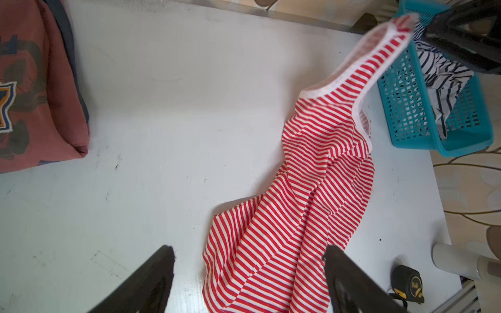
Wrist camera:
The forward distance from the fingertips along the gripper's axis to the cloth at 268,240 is 15 cm.
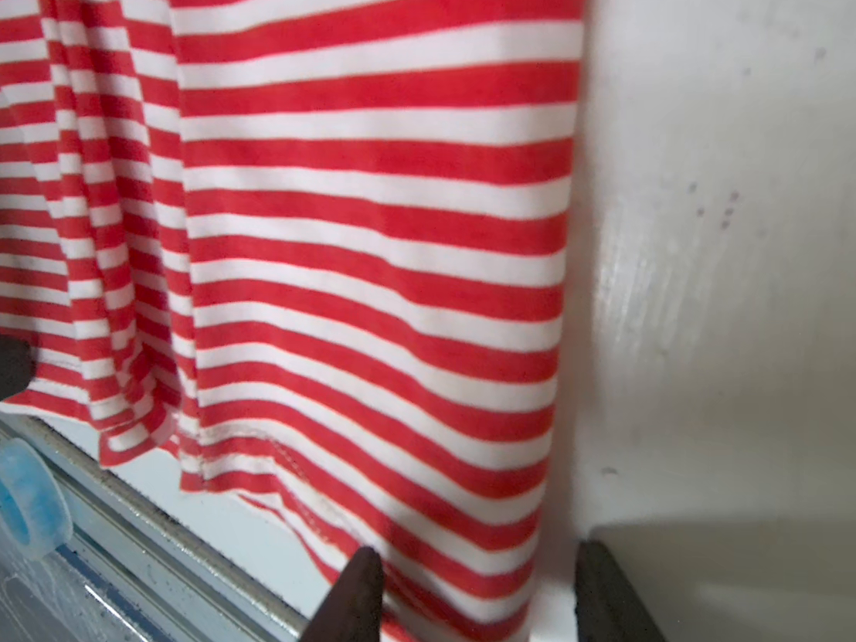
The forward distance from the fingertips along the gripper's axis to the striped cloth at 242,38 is 3 cm.
